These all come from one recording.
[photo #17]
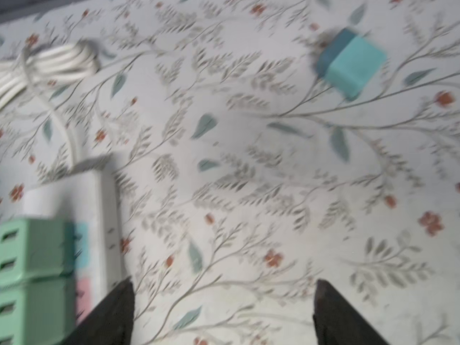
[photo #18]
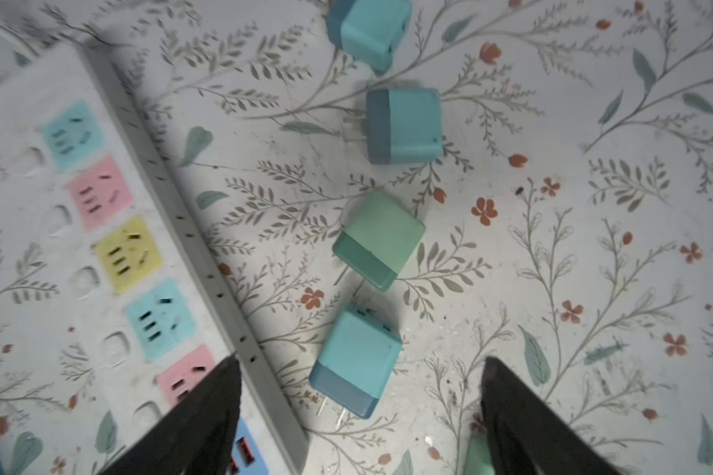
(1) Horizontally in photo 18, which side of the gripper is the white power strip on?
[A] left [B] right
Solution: A
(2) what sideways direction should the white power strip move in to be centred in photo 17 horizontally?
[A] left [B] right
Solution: B
